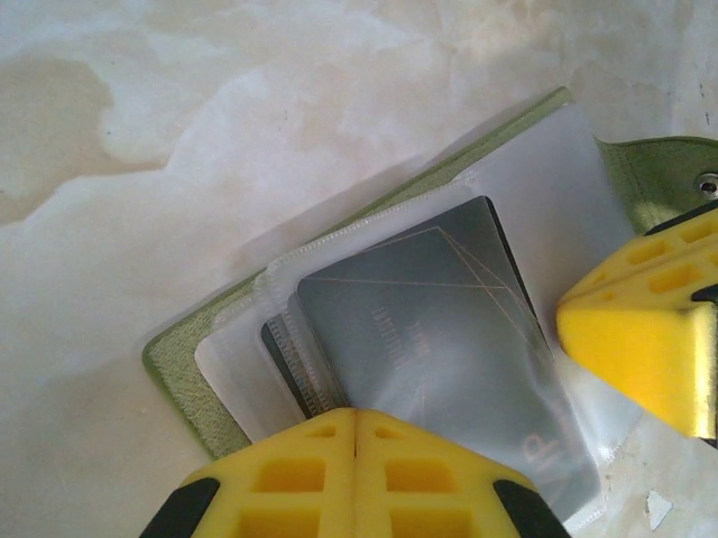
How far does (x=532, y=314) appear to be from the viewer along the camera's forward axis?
0.403 feet

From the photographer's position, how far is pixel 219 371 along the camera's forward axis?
90 mm

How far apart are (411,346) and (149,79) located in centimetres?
8.0

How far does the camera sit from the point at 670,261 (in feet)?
0.352

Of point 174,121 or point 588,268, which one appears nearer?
point 174,121

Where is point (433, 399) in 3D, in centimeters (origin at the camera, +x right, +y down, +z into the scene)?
(1.9, 2.9, 10.2)

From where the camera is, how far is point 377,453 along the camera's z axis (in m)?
0.071

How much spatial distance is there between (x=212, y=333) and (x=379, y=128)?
67 millimetres

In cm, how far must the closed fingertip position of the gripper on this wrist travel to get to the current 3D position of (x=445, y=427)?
2.3

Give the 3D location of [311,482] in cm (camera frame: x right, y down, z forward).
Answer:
(-0.7, 3.5, 7.2)

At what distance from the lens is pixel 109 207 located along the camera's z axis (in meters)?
0.084

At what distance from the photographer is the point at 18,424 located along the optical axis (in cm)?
7.4

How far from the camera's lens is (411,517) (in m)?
0.058

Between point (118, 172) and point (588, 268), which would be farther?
point (588, 268)

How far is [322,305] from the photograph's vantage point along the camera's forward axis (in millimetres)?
94

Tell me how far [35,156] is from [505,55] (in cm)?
13.6

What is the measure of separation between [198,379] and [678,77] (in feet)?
0.780

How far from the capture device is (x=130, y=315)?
0.276ft

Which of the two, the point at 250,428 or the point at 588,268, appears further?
the point at 588,268

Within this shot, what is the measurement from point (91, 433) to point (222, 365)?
2.6 centimetres

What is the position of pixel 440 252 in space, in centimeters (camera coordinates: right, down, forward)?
(2.1, -0.5, 10.7)

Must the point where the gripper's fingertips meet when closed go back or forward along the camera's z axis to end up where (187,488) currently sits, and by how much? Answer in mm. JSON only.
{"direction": "back", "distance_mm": 32}

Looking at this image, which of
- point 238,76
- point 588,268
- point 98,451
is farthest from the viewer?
point 588,268

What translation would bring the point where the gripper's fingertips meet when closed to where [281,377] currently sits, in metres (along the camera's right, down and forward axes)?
(-0.016, -0.012, 0.001)

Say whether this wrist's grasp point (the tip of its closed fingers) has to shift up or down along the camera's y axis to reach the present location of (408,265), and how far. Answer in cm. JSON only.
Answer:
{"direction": "up", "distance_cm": 3.6}

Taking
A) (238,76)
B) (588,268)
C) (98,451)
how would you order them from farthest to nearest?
1. (588,268)
2. (238,76)
3. (98,451)

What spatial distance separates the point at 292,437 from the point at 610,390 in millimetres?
118
